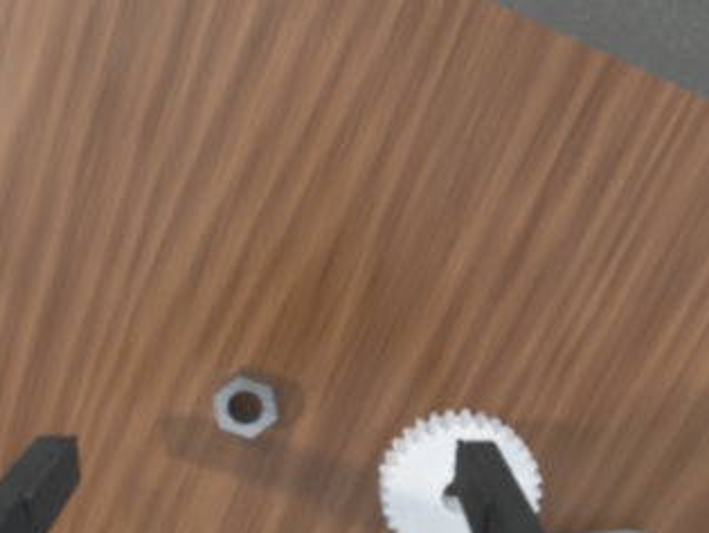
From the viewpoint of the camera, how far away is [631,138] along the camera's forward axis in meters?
0.169

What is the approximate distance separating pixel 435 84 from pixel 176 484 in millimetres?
135

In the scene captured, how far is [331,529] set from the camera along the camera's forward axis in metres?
0.188

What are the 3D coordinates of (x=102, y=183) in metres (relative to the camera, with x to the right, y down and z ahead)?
(-0.067, -0.022, 0.163)

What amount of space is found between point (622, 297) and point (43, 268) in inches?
6.28

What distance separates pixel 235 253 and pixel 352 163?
0.130 ft

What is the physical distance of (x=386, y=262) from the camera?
0.172m

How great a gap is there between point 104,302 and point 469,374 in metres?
0.105

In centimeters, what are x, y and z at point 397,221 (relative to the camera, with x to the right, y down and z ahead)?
(1.1, -1.2, 17.0)

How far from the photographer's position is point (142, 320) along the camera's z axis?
0.171m

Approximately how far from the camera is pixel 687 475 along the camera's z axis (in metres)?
0.191

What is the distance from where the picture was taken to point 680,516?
0.634ft

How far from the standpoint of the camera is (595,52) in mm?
164

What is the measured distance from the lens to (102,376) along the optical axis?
0.174m
